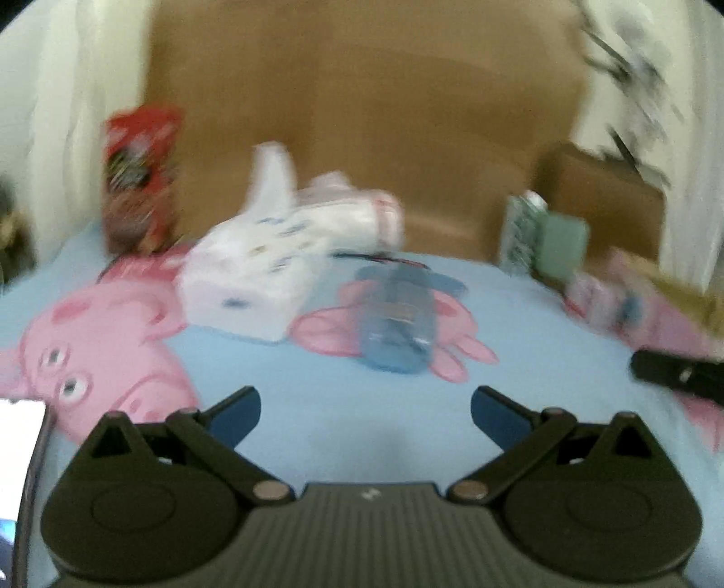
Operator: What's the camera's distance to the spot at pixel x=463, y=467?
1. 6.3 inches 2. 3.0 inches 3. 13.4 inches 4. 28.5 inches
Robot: 1
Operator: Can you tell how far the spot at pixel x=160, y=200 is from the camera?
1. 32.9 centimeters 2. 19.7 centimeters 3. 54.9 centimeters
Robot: 1
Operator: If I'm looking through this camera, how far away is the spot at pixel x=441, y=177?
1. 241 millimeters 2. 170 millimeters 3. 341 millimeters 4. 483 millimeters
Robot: 4
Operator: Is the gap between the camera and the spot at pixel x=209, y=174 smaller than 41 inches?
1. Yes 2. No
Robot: 1
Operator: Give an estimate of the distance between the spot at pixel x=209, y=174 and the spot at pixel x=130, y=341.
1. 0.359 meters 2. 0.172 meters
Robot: 1
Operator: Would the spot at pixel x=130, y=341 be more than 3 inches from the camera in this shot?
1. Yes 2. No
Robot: 1
